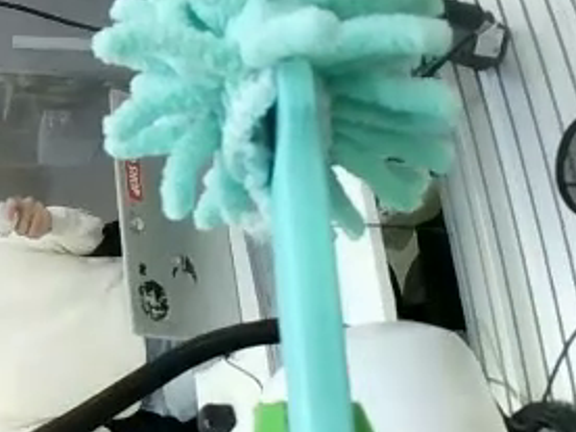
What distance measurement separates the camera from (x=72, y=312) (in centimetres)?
143.8

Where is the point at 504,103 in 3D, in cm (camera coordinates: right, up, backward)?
(22.1, 11.6, -74.1)

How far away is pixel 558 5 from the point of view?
672 mm

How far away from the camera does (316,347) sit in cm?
12.3

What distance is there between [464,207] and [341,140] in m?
0.650

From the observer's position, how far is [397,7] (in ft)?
0.523

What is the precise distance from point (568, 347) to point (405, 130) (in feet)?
1.820

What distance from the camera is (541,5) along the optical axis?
69.1 cm

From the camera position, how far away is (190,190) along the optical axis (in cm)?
18.2

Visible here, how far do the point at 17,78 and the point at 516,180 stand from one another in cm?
238.2

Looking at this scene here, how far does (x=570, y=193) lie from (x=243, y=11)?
449 mm

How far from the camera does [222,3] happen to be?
16.1 cm

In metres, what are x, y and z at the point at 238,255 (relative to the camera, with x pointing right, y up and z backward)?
(-0.067, -0.054, -1.024)

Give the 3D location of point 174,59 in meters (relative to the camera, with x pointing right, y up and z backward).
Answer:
(-0.025, 0.035, -0.165)

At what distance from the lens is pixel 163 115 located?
17.5 centimetres

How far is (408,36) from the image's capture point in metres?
0.151
